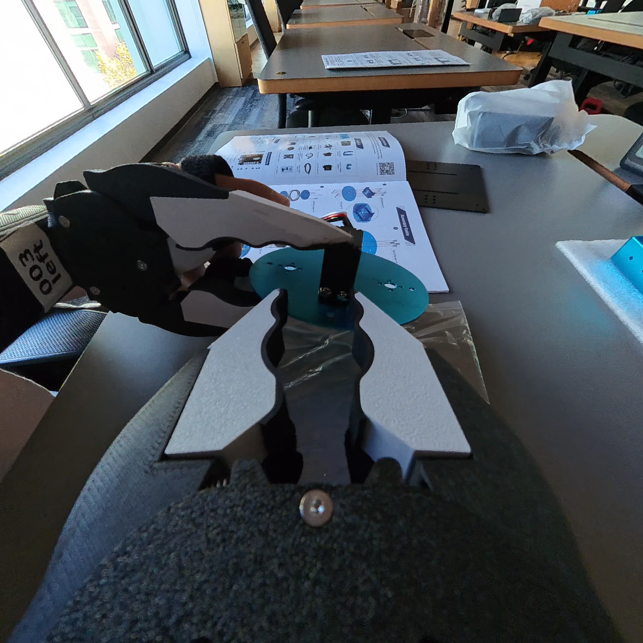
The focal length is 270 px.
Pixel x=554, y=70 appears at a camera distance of 121.0 inches.
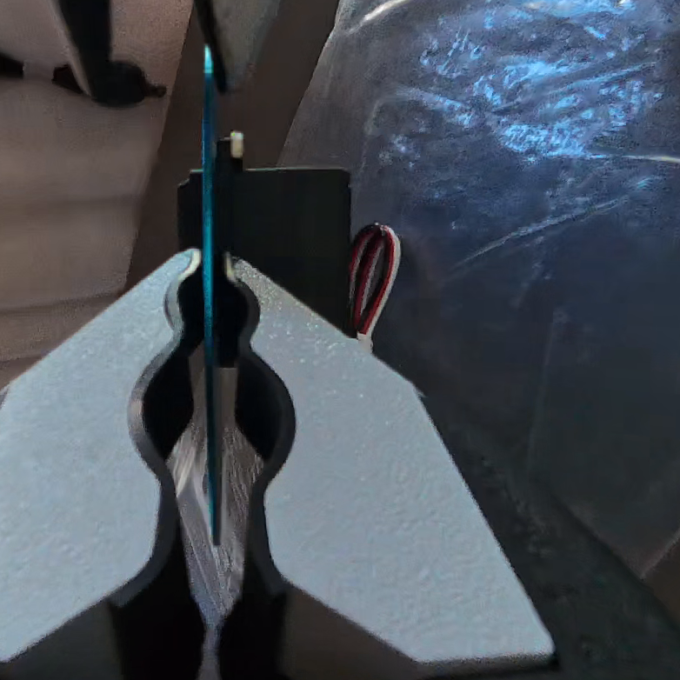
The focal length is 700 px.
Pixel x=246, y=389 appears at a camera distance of 4.0 inches.
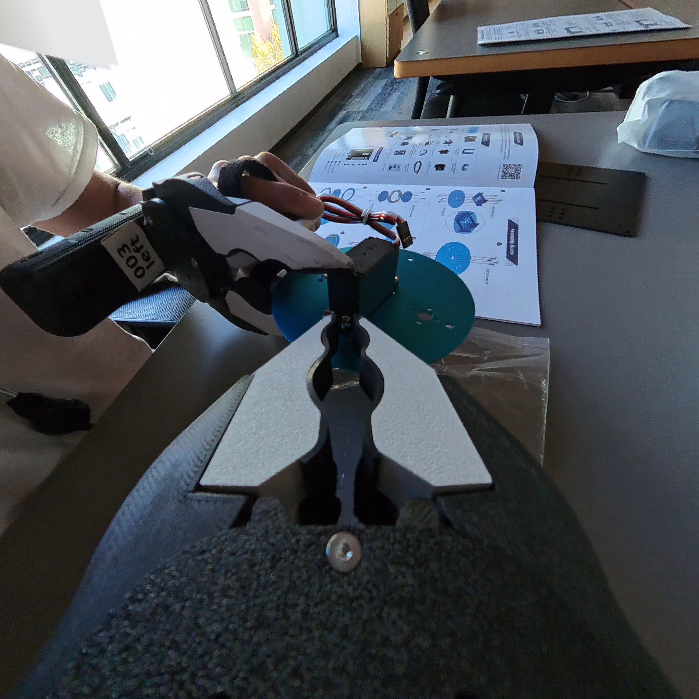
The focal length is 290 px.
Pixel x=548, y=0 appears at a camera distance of 40.0 inches.
